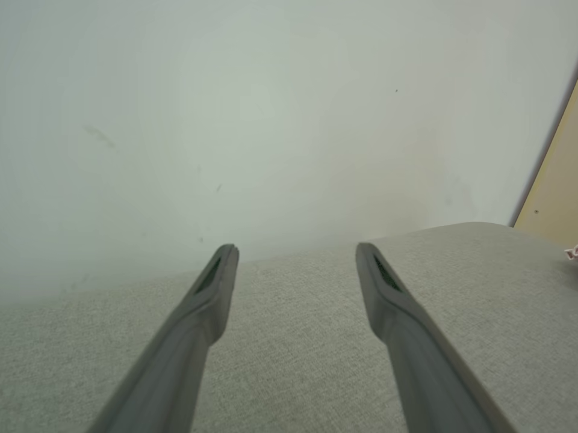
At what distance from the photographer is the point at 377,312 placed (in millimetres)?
82

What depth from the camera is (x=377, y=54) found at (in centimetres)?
55.7

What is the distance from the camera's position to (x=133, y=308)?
0.203 meters

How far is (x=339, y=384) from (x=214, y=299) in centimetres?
11.4

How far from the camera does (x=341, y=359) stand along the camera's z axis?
6.80 inches

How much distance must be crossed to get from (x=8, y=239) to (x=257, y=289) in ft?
1.210

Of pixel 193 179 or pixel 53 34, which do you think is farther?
pixel 193 179

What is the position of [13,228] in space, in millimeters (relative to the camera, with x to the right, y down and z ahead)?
(-361, 15, 372)

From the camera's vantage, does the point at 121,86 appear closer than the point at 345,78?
Yes

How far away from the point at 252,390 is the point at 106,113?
15.72 inches

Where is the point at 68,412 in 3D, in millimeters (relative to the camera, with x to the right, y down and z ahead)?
(-99, 88, 123)

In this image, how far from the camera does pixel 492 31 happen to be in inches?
26.10

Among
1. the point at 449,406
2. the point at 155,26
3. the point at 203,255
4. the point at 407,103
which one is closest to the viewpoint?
the point at 449,406

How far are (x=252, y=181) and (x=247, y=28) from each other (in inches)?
9.38

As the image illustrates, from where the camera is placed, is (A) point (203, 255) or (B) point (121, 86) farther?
(A) point (203, 255)

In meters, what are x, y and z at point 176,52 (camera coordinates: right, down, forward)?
(-0.155, -0.226, 0.409)

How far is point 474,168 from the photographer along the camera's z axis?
0.757 metres

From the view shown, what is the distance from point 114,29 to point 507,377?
20.65 inches

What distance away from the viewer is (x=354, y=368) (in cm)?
16.7

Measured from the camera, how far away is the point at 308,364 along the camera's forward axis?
0.167 m

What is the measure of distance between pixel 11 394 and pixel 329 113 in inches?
22.53

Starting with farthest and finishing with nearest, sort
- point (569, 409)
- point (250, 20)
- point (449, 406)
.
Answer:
point (250, 20)
point (569, 409)
point (449, 406)

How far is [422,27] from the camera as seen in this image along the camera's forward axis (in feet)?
1.852
